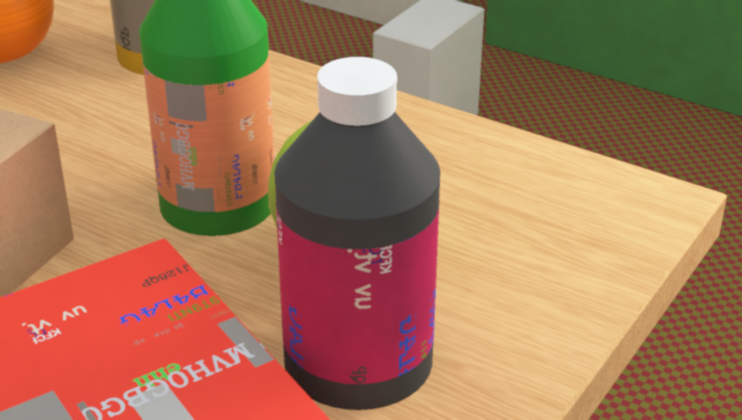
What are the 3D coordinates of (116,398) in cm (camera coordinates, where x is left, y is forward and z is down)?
(10.1, 48.7, 7.5)

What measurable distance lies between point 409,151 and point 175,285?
13.9cm

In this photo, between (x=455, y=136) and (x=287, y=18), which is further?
(x=287, y=18)

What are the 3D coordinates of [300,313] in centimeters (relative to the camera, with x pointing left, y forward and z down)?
(2.9, 49.9, 4.2)

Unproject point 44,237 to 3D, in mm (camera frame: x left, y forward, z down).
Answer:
(158, 592, 13)

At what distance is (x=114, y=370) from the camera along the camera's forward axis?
501 millimetres

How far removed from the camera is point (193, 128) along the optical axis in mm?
583

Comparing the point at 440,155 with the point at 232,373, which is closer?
the point at 232,373

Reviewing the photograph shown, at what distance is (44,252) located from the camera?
0.595 meters

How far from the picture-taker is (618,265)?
600 mm

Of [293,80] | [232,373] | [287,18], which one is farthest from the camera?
[287,18]

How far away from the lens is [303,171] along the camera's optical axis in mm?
469

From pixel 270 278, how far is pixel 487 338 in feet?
0.362

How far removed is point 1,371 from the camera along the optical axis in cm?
50.0

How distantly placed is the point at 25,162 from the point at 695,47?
80.89 inches

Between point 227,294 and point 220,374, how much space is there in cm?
8.6

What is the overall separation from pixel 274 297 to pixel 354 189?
0.439ft

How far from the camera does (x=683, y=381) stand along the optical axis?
1.814 metres

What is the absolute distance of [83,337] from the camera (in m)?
0.518

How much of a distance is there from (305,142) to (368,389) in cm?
11.1

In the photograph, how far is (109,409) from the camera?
0.482m

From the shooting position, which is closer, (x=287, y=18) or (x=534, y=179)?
(x=534, y=179)

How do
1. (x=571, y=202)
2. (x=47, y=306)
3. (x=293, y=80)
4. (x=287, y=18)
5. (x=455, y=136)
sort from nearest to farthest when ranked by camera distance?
1. (x=47, y=306)
2. (x=571, y=202)
3. (x=455, y=136)
4. (x=293, y=80)
5. (x=287, y=18)
